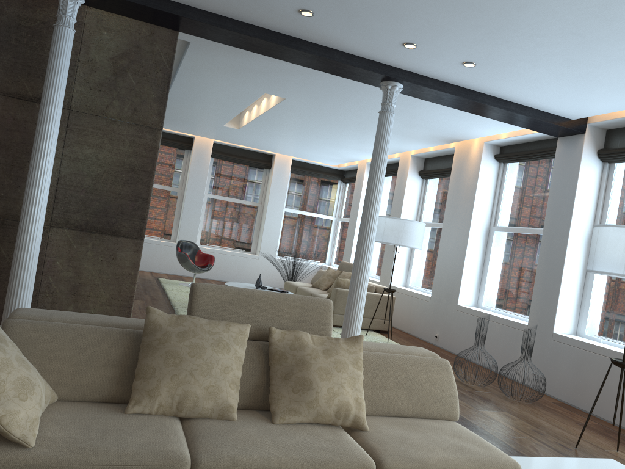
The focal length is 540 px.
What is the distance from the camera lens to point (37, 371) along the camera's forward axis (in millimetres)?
2166

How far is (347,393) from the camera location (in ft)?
8.66

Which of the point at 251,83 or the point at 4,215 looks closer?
the point at 4,215

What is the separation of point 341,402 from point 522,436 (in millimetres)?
2356

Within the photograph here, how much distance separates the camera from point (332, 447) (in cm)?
234

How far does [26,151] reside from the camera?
14.8ft

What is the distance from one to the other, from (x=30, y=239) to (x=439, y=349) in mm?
5519

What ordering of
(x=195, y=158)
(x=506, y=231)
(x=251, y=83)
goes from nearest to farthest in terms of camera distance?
(x=251, y=83) < (x=506, y=231) < (x=195, y=158)

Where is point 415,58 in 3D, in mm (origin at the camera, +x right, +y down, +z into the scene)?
(922, -1569, 4824)

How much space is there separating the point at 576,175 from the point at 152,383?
5277 millimetres

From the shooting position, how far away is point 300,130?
8981 millimetres

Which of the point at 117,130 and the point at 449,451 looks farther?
the point at 117,130

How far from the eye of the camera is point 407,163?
31.6ft

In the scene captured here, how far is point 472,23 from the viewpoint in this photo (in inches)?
155

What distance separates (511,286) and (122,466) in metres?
6.16

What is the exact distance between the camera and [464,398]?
5.14 m

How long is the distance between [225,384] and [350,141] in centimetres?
724

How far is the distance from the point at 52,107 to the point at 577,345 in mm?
5436

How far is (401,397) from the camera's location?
2.93m

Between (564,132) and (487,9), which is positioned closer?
(487,9)

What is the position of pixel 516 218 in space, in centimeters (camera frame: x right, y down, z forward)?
(276, -22, 731)

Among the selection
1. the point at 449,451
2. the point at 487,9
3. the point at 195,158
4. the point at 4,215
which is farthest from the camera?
the point at 195,158

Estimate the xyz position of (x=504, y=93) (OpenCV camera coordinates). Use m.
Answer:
(1.90, -1.40, 5.37)
